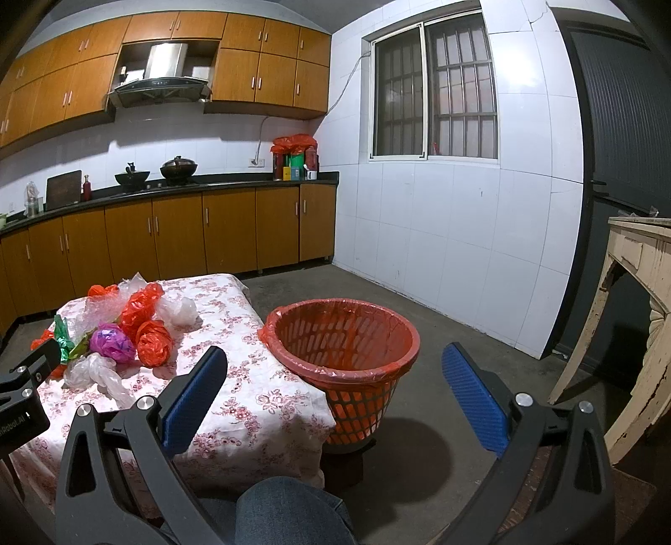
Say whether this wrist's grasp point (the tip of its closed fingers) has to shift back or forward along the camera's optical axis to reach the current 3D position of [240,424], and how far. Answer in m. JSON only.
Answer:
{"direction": "forward", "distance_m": 0.123}

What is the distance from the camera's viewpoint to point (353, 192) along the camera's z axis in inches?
81.25

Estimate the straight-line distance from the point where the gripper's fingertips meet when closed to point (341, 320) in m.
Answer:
0.469

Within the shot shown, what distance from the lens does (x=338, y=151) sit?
213.7 cm

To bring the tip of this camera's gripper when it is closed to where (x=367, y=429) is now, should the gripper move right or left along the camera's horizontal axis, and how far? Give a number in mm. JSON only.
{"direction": "right", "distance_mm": 60}

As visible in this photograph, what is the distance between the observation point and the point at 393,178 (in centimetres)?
171.3

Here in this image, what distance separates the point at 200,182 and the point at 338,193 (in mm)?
1260

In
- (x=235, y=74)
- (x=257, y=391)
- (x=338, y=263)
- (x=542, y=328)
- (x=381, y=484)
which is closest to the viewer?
(x=257, y=391)

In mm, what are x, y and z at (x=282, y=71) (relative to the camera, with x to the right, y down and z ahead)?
(-468, -1790, 1745)

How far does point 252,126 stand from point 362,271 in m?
1.731

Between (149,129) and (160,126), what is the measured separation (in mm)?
106

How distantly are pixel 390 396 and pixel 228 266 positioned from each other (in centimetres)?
173.4

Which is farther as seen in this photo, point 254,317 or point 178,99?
point 178,99

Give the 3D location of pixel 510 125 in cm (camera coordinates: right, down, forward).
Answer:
(91.2, -77.0, 95.4)

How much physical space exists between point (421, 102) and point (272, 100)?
1229mm

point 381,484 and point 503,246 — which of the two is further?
point 503,246

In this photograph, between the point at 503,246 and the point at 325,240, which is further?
the point at 325,240

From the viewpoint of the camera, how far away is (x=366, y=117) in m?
1.857

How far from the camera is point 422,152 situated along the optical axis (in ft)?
5.524

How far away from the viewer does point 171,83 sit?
1.223 metres

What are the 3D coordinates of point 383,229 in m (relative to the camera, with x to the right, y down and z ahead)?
(0.352, -0.322, 1.880)

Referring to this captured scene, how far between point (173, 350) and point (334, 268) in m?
2.028

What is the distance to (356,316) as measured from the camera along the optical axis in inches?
23.07

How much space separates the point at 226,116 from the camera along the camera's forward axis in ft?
6.354

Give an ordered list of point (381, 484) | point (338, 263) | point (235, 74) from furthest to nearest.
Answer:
point (338, 263) > point (235, 74) > point (381, 484)

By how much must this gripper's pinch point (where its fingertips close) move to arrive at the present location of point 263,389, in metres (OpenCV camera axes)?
(-0.097, 0.117, 0.179)

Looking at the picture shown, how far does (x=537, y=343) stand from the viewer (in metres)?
1.029
